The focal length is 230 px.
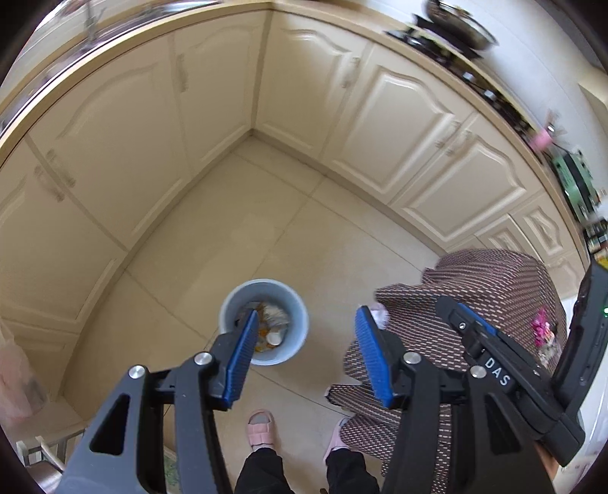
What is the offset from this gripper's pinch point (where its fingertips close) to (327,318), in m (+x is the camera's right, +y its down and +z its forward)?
(0.085, 0.230, 0.793)

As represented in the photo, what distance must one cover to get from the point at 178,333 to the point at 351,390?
0.66 metres

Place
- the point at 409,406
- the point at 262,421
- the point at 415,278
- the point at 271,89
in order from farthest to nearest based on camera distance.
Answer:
the point at 415,278
the point at 271,89
the point at 262,421
the point at 409,406

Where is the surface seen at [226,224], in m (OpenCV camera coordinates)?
(-0.349, -0.125, 0.973)

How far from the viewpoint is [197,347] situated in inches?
30.28

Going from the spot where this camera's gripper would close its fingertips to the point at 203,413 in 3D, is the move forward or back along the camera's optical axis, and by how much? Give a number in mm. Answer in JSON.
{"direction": "back", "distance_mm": 81}

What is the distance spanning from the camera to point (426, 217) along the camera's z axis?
3.357ft

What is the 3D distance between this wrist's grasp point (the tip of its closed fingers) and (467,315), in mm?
127

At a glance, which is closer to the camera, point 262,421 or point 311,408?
point 262,421

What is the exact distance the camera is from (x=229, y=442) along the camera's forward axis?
649 millimetres

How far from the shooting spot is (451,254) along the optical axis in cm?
74.0

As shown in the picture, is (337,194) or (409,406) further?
(337,194)

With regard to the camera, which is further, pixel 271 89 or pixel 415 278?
pixel 415 278

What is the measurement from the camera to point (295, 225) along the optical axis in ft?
3.43

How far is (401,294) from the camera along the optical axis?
18.33 inches

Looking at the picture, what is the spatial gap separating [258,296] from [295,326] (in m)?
0.16

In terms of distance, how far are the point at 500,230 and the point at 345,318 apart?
82.8 centimetres

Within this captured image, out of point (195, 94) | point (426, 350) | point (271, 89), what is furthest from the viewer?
point (271, 89)

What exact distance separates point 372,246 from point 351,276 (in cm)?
19.8

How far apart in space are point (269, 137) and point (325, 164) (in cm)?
34.2

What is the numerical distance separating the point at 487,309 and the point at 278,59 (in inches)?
41.61

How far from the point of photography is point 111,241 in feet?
2.00

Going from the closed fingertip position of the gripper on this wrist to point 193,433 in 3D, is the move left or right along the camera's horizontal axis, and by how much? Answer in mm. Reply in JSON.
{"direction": "left", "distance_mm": 29}

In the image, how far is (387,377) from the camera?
6.9cm

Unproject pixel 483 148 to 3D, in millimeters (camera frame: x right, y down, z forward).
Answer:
(629, -374, 586)

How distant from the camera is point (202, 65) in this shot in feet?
1.64

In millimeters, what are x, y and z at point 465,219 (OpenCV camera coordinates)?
(729, -154, 882)
